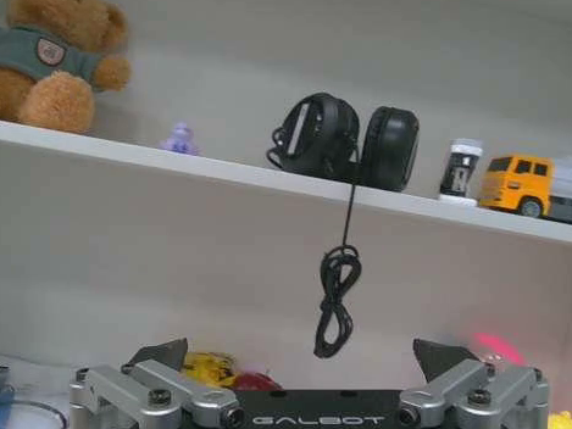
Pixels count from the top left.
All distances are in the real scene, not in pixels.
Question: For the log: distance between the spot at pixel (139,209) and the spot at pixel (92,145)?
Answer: 0.25 m

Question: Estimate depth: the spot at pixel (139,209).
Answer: 0.70 m

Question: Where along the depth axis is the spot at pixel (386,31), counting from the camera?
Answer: 0.72 m

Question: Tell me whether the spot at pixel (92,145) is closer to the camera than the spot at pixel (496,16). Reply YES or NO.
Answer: YES

